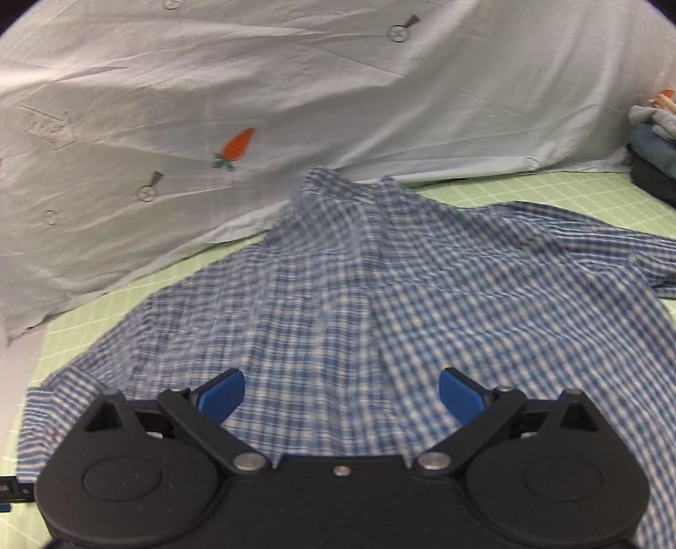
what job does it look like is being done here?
it looks like a shirt is being laid out flat or folded.
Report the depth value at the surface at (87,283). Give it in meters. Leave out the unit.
0.399
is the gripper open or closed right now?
it's open
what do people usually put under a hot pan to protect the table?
a trivet
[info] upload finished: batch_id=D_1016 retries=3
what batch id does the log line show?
D_1016
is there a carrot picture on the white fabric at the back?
yes, there is
